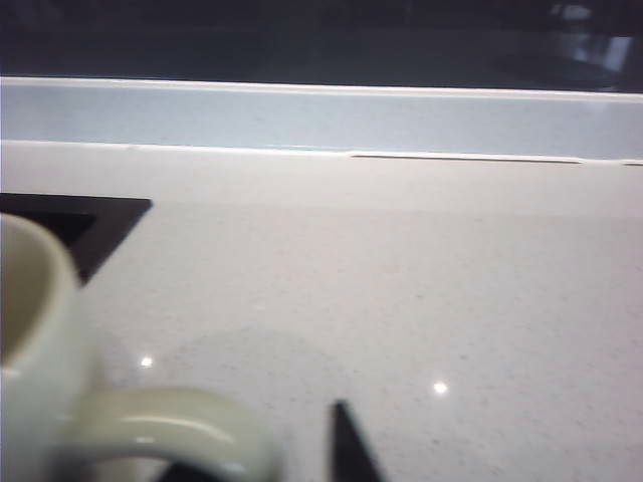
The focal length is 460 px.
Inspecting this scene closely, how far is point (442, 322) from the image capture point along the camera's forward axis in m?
0.22

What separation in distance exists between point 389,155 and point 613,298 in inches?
8.36

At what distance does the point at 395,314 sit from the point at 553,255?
0.11 meters

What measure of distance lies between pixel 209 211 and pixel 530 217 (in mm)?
217

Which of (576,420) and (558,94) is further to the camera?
(558,94)

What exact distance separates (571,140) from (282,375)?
0.32 metres

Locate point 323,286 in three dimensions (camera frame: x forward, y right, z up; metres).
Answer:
(0.238, -0.002, -0.025)

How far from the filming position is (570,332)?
0.21 metres

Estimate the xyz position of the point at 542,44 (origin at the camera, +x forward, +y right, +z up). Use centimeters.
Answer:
(36.8, 17.2, 15.6)

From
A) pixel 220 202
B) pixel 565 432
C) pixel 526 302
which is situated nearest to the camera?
pixel 565 432

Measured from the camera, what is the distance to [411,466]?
0.15m

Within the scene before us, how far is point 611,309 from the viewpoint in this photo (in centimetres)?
22.6

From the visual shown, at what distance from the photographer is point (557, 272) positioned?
0.830ft

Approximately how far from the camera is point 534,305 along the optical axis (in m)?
0.23

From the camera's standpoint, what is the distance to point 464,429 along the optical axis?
0.545 ft

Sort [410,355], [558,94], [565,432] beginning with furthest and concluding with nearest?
[558,94] > [410,355] > [565,432]

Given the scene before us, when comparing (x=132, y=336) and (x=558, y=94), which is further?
(x=558, y=94)

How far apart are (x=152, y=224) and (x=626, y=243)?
29.6cm

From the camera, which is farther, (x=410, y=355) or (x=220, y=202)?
(x=220, y=202)

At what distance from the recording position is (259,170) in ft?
1.21

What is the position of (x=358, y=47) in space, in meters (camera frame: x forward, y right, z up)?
(0.375, 0.025, 0.157)

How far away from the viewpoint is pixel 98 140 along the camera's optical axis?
0.41 m

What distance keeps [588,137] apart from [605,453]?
0.29 metres
